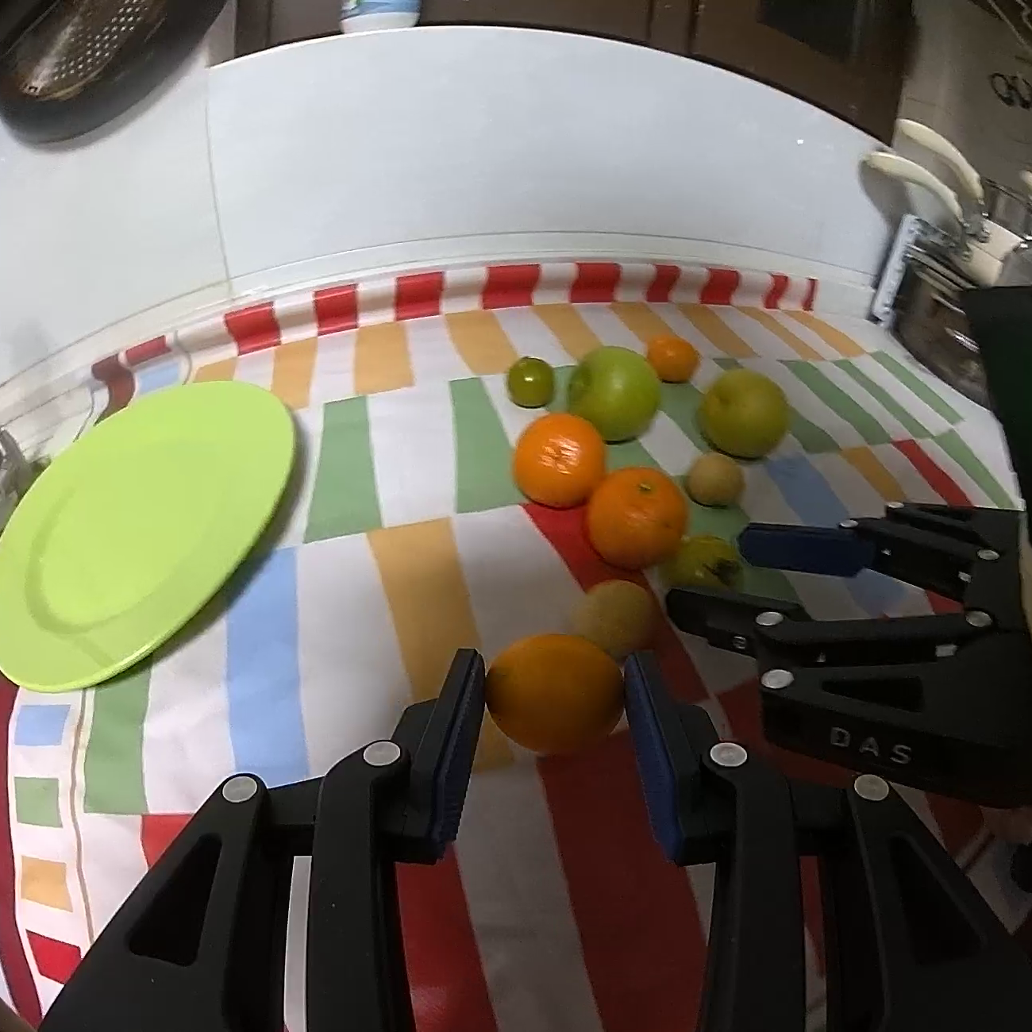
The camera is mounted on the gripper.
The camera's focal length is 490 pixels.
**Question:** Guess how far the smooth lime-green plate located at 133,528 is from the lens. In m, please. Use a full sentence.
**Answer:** Along the camera's viewing axis, the smooth lime-green plate located at 133,528 is 0.184 m out.

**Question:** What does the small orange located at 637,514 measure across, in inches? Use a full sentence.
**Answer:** The true width of the small orange located at 637,514 is 1.5 in.

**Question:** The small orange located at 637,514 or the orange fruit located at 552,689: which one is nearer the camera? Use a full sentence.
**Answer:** From the camera's viewpoint, the closer of the small orange located at 637,514 and the orange fruit located at 552,689 is the orange fruit.

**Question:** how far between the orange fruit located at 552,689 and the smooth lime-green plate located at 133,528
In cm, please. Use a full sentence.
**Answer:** The actual distance between the orange fruit located at 552,689 and the smooth lime-green plate located at 133,528 is close to 23.4 cm.

